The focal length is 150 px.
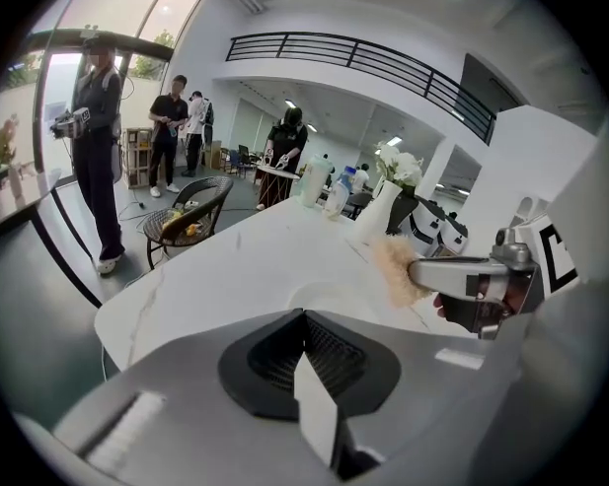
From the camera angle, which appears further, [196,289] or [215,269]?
[215,269]

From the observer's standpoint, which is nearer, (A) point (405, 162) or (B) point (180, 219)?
(A) point (405, 162)

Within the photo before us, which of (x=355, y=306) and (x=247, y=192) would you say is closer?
(x=355, y=306)

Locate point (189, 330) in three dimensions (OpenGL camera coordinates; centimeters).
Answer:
(-12.0, -9.4, -12.0)

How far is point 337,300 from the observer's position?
23.3cm

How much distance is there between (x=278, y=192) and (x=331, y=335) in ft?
6.310

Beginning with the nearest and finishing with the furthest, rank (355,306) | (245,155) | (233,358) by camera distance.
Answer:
(233,358), (355,306), (245,155)

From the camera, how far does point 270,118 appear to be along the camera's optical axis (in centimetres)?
440.6

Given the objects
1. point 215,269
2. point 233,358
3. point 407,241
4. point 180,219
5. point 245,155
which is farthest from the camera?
point 245,155

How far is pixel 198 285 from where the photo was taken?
16.6 centimetres

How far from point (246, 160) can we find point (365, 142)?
161.75 inches

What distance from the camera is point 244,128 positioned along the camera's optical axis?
4.065 metres

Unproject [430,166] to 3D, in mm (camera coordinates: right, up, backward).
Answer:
(2439, 1455, -2164)

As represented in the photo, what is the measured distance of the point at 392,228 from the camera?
161.9cm

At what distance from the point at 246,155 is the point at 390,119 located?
13.742 feet

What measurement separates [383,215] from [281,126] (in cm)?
177.2

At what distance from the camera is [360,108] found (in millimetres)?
2642

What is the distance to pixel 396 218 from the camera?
1.670 m

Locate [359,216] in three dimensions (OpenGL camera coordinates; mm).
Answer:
(181, 87, -468)

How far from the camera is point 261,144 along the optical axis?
478.9 cm

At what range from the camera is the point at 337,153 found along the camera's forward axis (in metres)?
4.618

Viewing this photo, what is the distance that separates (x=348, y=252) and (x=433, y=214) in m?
2.112

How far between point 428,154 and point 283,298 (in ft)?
16.123
